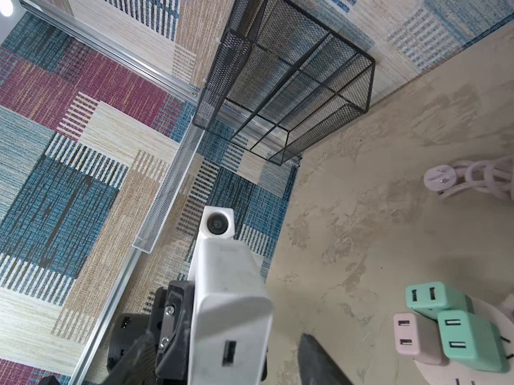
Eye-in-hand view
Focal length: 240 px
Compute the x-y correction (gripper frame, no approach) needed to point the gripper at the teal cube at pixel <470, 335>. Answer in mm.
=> It's 215 millimeters to the right and 99 millimeters down in the gripper's frame.
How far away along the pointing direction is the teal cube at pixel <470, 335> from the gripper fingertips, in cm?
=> 7.9 centimeters ahead.
